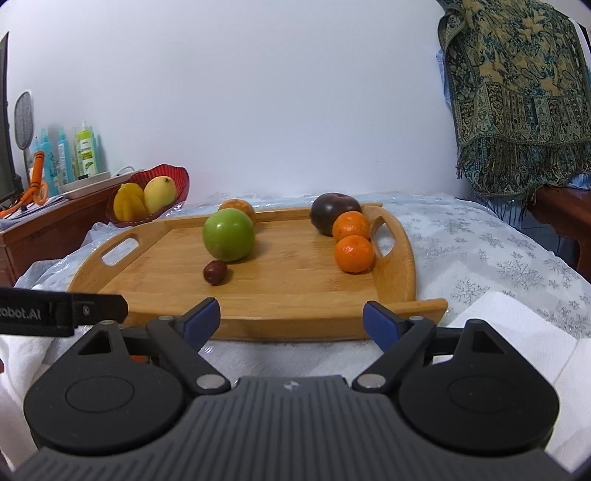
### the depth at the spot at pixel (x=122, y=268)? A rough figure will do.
Roughly 31 cm.

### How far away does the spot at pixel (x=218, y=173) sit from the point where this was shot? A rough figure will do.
Roughly 76 cm.

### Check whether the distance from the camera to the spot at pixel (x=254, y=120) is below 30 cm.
No.

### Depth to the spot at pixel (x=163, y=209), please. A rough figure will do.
Roughly 52 cm.

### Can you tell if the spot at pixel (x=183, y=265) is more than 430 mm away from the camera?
No.

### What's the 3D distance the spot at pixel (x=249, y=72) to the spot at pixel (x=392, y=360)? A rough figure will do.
Roughly 77 cm.

